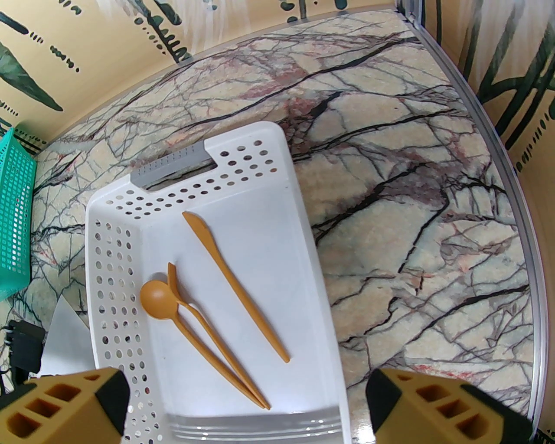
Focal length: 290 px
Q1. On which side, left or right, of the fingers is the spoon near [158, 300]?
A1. left

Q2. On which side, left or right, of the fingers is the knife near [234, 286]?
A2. left

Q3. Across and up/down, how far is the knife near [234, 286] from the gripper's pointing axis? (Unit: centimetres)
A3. left by 1.7, down by 9.3

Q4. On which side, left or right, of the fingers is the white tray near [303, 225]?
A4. right

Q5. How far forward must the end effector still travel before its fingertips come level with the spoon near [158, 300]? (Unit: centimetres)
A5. 16.5

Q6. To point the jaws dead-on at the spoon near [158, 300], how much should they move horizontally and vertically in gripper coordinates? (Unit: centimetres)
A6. left by 9.9, down by 12.1

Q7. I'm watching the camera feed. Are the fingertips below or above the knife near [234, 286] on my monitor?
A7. below

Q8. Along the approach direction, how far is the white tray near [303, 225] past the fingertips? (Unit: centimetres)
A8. 11.8

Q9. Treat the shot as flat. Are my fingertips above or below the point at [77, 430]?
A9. above

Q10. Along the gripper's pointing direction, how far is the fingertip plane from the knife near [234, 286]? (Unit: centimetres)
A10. 15.9

